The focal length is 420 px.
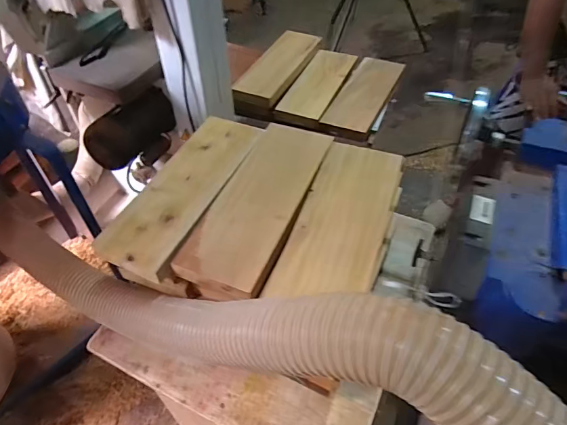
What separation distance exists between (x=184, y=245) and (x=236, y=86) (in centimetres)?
97.3

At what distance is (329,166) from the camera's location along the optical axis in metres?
1.034

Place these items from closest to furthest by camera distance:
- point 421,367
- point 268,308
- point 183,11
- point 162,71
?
point 421,367
point 268,308
point 183,11
point 162,71

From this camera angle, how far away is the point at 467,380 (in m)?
0.433

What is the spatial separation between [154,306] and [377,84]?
1.359 meters

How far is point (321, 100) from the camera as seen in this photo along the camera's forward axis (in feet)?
5.670

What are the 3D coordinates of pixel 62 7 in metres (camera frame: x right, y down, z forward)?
(-0.656, -0.611, 1.189)

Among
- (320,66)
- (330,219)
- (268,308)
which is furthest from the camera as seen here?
(320,66)

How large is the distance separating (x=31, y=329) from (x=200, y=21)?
128.7 centimetres

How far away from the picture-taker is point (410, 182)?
6.682ft

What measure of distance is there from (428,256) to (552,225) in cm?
28.9

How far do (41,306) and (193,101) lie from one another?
101.2 cm

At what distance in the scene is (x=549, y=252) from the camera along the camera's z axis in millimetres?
692

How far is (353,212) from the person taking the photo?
0.918 metres

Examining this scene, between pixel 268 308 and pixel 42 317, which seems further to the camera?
pixel 42 317

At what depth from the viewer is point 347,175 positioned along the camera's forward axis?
3.309 feet

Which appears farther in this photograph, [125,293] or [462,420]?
[125,293]

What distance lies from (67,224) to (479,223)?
5.490ft

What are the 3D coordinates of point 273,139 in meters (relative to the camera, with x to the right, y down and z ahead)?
(-0.028, -0.192, 1.091)

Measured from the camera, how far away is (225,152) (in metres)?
1.079

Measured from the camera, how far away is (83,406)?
56.70 inches

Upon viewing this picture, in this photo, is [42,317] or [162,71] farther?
[42,317]

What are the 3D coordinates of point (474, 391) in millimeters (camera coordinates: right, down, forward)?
(190, 179, 431)
